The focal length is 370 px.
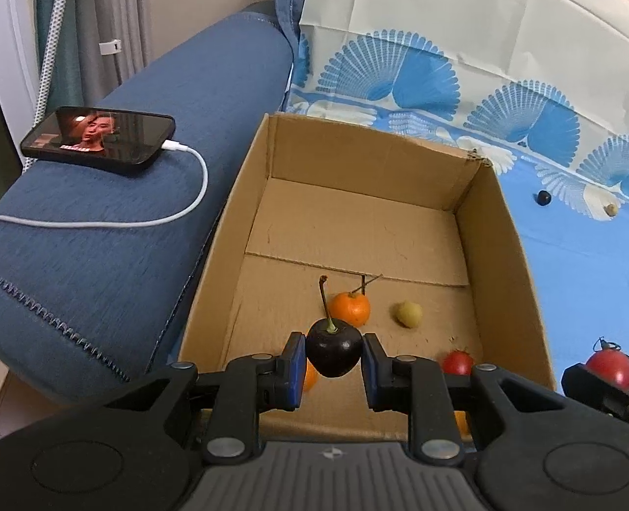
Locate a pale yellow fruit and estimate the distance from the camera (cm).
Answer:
[409, 314], 36.2 cm

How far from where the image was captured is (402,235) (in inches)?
17.81

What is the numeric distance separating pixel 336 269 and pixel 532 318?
21.6 centimetres

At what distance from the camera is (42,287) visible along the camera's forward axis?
0.676 feet

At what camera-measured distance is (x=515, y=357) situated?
0.29m

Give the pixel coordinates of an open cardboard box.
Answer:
(508, 240)

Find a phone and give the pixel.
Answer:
(100, 139)

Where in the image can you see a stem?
(363, 285)

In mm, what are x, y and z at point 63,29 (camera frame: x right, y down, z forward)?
(-527, -460, 507)

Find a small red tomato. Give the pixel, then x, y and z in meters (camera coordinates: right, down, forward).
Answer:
(458,362), at (0.138, 0.104, 0.321)

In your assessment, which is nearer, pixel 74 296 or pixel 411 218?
pixel 74 296

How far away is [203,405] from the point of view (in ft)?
0.31

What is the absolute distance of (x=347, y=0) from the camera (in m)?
0.54

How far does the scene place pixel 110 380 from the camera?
0.23 meters

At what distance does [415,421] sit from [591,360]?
13.5cm

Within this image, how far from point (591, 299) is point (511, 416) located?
55.2 cm

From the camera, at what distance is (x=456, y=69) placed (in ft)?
1.92

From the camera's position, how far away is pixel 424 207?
48.9 centimetres

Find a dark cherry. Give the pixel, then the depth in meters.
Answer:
(333, 353), 0.141 meters

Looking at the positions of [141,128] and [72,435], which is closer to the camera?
[72,435]

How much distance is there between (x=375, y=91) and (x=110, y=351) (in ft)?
2.05

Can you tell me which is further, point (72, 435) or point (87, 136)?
point (87, 136)

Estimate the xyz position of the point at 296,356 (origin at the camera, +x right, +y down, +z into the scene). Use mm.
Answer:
(-6, 34, 119)
